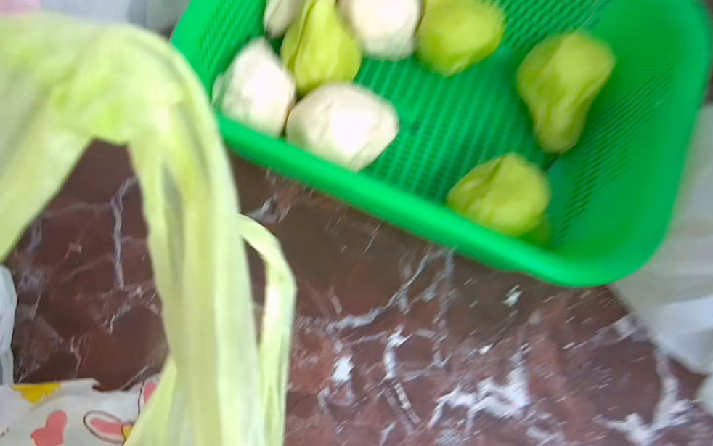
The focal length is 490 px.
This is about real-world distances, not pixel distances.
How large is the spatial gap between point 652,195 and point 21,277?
49.7 centimetres

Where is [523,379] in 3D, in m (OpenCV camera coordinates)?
(0.129, 0.123, 0.436)

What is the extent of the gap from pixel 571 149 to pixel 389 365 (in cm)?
25.1

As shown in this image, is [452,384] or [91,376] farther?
[452,384]

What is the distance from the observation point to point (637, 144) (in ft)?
1.473

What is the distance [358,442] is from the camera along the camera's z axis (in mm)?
390

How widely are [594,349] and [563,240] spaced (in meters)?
0.088

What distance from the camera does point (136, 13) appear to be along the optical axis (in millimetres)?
493

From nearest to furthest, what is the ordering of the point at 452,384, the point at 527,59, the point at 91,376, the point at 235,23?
1. the point at 91,376
2. the point at 452,384
3. the point at 235,23
4. the point at 527,59

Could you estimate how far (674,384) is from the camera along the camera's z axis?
18.08 inches

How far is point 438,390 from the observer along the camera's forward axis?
16.47 inches

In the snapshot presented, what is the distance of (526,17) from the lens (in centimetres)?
51.4

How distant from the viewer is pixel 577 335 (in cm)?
45.9

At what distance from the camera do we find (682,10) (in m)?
0.465

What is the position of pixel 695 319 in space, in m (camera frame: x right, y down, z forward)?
(0.232, 0.069, 0.419)

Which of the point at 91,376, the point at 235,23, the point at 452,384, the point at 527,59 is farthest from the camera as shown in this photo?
the point at 527,59

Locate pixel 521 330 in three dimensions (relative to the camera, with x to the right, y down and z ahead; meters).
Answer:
(0.130, 0.088, 0.451)

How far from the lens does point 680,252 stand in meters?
0.402

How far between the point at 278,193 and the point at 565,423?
29.4cm

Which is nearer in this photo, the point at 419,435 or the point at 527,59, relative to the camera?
the point at 419,435

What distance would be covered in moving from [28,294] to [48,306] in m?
0.022

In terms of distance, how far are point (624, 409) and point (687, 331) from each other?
0.234ft
